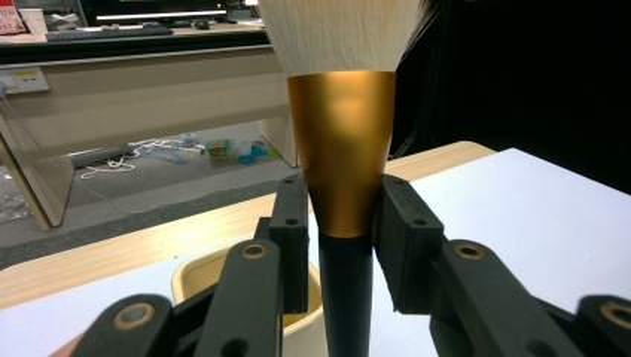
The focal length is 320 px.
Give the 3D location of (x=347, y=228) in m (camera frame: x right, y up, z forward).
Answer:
(0.009, -0.013, 0.086)

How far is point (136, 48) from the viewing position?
834 mm

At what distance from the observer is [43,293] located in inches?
13.38

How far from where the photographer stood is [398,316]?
301 millimetres

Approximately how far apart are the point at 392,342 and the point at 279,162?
5.626ft

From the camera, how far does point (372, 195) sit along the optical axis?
0.278 ft

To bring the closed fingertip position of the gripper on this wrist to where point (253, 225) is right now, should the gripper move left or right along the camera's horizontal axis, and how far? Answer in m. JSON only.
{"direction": "left", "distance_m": 0.094}

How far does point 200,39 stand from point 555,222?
94.0cm

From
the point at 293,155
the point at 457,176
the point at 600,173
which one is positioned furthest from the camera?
the point at 293,155

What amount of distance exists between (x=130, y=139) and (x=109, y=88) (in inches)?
9.09

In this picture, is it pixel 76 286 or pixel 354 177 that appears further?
pixel 76 286

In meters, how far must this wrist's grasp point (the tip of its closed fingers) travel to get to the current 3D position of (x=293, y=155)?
1.725

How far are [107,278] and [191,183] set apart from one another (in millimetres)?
1479

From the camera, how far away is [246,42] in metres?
1.005

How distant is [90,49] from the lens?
785 millimetres

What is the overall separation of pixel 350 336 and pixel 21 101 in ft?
5.005

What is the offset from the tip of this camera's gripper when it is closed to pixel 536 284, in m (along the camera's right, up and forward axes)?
(0.222, -0.104, 0.221)

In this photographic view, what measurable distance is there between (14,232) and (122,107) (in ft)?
2.383

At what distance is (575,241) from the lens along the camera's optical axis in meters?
0.391

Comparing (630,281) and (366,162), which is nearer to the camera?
(366,162)

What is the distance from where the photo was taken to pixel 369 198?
8.4 cm

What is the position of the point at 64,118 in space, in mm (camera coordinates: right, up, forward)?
(-968, 233, 1237)

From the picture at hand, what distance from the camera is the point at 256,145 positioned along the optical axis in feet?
6.821

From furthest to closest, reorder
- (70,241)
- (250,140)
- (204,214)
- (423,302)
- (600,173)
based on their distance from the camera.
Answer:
(250,140) → (70,241) → (600,173) → (204,214) → (423,302)

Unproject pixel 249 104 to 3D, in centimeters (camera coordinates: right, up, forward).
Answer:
(-33.1, 37.1, 162.2)

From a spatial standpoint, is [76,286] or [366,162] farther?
[76,286]

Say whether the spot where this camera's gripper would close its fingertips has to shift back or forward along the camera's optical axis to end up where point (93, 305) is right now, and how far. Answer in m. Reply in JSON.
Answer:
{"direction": "forward", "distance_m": 0.194}
